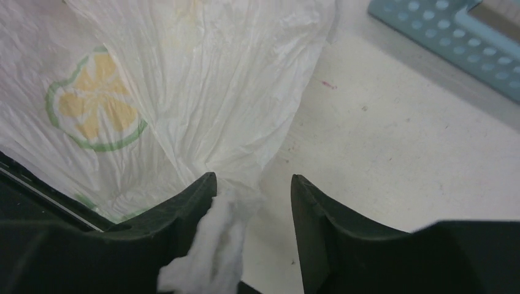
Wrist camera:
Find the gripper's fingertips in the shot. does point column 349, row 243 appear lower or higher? lower
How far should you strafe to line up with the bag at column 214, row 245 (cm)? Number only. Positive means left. +1.4
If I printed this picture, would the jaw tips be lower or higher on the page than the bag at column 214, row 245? higher
